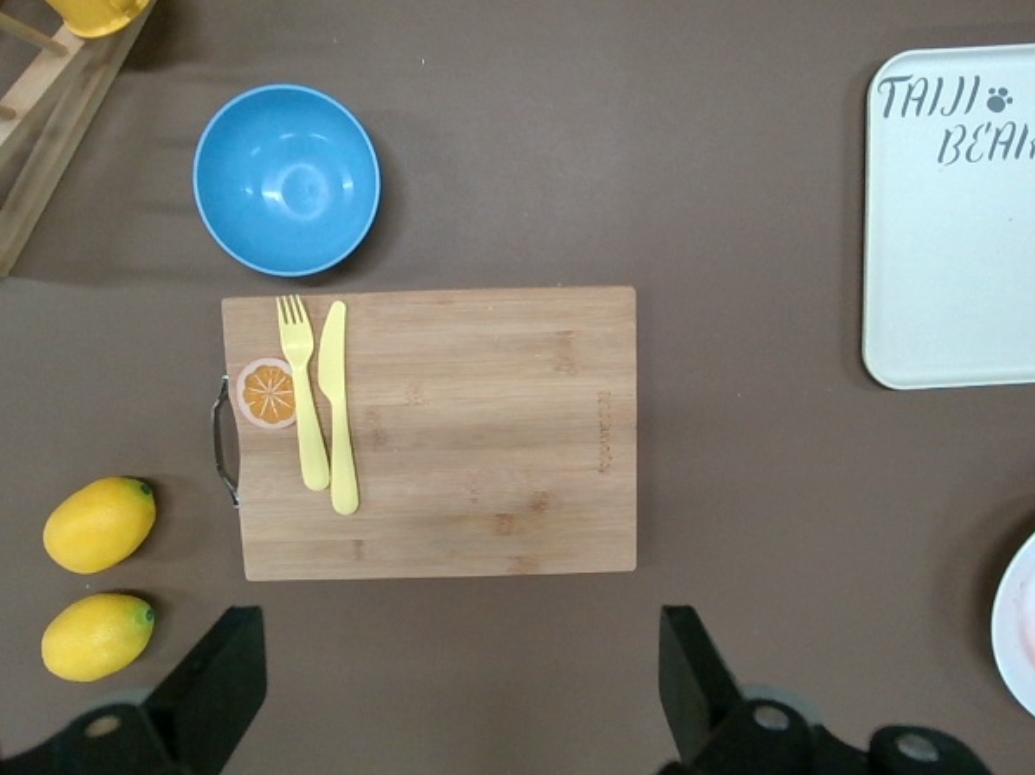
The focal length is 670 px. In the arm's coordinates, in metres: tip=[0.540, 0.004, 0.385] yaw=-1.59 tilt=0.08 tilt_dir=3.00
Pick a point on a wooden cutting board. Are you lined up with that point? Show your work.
Wooden cutting board: at (494, 395)
Spot straight below the gripper: (497, 367)
Error right in the picture ≈ -0.004 m
Error up in the picture ≈ -0.022 m
Picture right, in the arm's axes = (cos(yaw), sin(yaw)) = (cos(-1.59), sin(-1.59)) = (-0.019, -1.000)
Picture up, in the arm's axes = (-sin(yaw), cos(yaw)) = (1.000, -0.019)
Move = error right × picture right + error up × picture up = -0.004 × (-0.019, -1.000) + (-0.022) × (1.000, -0.019) = (-0.022, 0.004) m
Goal = tip + move = (0.540, 0.004) + (-0.022, 0.004) = (0.518, 0.008) m
Distance to move = √((-0.022)² + 0.004²) = 0.022 m
Lined up (within 0.02 m)? 0.022 ≥ 0.02, so no
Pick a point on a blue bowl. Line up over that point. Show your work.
Blue bowl: at (286, 177)
Spot straight below the gripper: (497, 367)
Error right in the picture ≈ -0.162 m
Error up in the picture ≈ 0.152 m
Picture right, in the arm's axes = (cos(yaw), sin(yaw)) = (cos(-1.59), sin(-1.59)) = (-0.019, -1.000)
Picture up, in the arm's axes = (-sin(yaw), cos(yaw)) = (1.000, -0.019)
Move = error right × picture right + error up × picture up = -0.162 × (-0.019, -1.000) + 0.152 × (1.000, -0.019) = (0.155, 0.159) m
Goal = tip + move = (0.540, 0.004) + (0.155, 0.159) = (0.695, 0.163) m
Distance to move = √(0.155² + 0.159²) = 0.222 m
Lined up before the move (within 0.02 m)? 0.222 ≥ 0.02, so no
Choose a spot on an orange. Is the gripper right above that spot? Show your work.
Orange: at (263, 386)
Spot straight below the gripper: (497, 367)
Error right in the picture ≈ -0.189 m
Error up in the picture ≈ -0.013 m
Picture right, in the arm's axes = (cos(yaw), sin(yaw)) = (cos(-1.59), sin(-1.59)) = (-0.019, -1.000)
Picture up, in the arm's axes = (-sin(yaw), cos(yaw)) = (1.000, -0.019)
Move = error right × picture right + error up × picture up = -0.189 × (-0.019, -1.000) + (-0.013) × (1.000, -0.019) = (-0.009, 0.189) m
Goal = tip + move = (0.540, 0.004) + (-0.009, 0.189) = (0.531, 0.193) m
Distance to move = √((-0.009)² + 0.189²) = 0.189 m
Lined up (within 0.02 m)? 0.189 ≥ 0.02, so no
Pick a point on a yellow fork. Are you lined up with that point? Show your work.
Yellow fork: at (298, 343)
Spot straight below the gripper: (497, 367)
Error right in the picture ≈ -0.157 m
Error up in the picture ≈ 0.023 m
Picture right, in the arm's axes = (cos(yaw), sin(yaw)) = (cos(-1.59), sin(-1.59)) = (-0.019, -1.000)
Picture up, in the arm's axes = (-sin(yaw), cos(yaw)) = (1.000, -0.019)
Move = error right × picture right + error up × picture up = -0.157 × (-0.019, -1.000) + 0.023 × (1.000, -0.019) = (0.026, 0.157) m
Goal = tip + move = (0.540, 0.004) + (0.026, 0.157) = (0.566, 0.161) m
Distance to move = √(0.026² + 0.157²) = 0.159 m
Lined up (within 0.02 m)? 0.159 ≥ 0.02, so no
